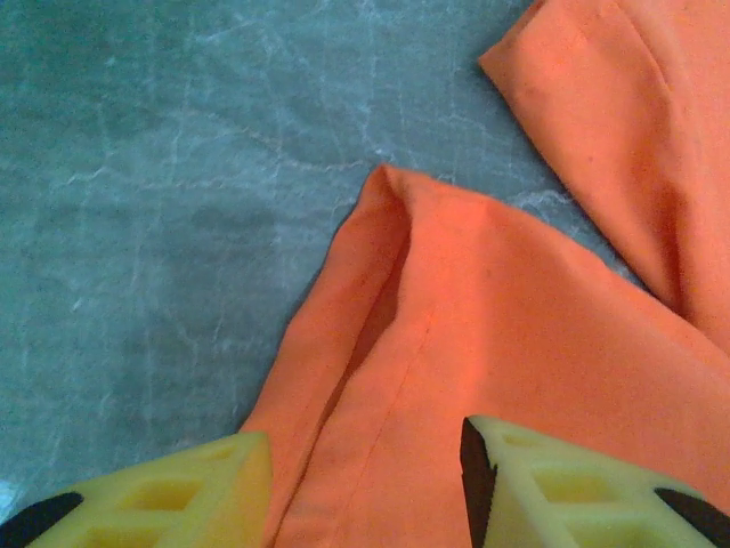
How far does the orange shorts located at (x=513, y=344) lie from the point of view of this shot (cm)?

The camera is 13.3 cm from the orange shorts located at (x=513, y=344).

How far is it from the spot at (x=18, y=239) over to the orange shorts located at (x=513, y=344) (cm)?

They're about 13.5 cm apart.

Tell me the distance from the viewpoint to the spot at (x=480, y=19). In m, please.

Estimated at 0.142 m.

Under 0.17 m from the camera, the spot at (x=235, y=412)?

yes

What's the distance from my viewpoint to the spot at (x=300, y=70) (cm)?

Estimated at 12.7 cm.

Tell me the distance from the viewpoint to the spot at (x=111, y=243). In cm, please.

About 11.5 cm from the camera.

